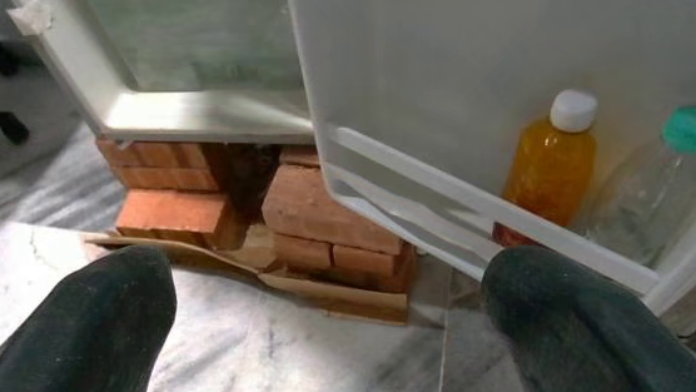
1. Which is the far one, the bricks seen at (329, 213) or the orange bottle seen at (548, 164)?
Seen from the camera, of the bricks seen at (329, 213) and the orange bottle seen at (548, 164) the further one is the bricks.
